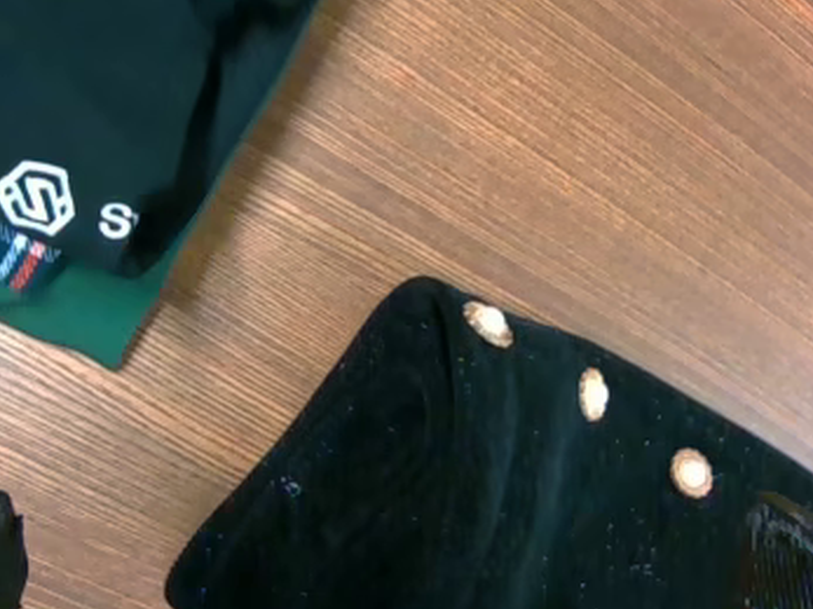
| the pale round button located at (689,462) axial distance ahead of gripper | 8.6 inches |
| the black cloth located at (73,36) axial distance ahead of gripper | 6.0 inches |
| the white hexagon logo axial distance ahead of gripper | 5.2 inches |
| fingertip centering move for the black cloth located at (73,36) | left 3.5 inches, up 1.4 inches |
| left or right from the jaws to the white hexagon logo | left |
| the pale round button located at (689,462) horizontal offset from tool tip | right 5.9 inches |
